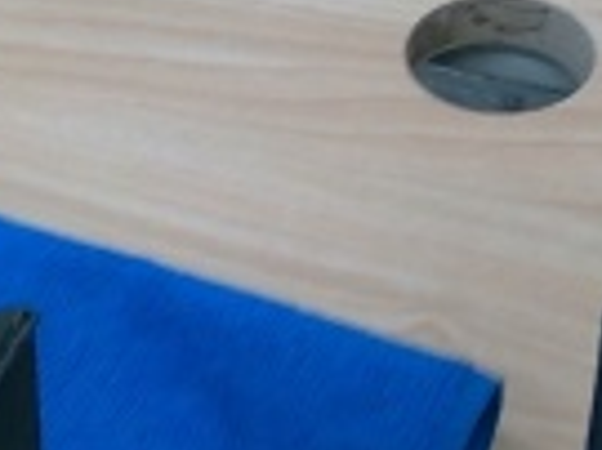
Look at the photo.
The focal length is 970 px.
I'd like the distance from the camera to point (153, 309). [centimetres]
I'd say 20.5 centimetres.
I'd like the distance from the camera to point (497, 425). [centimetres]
I'd say 19.1 centimetres.
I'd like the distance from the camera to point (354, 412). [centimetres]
I'd say 18.2 centimetres.
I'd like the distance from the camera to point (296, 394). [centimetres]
I'd say 18.6 centimetres.
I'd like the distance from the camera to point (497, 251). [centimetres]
I'd say 22.5 centimetres.
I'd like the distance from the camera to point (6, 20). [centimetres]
I'd say 29.6 centimetres.
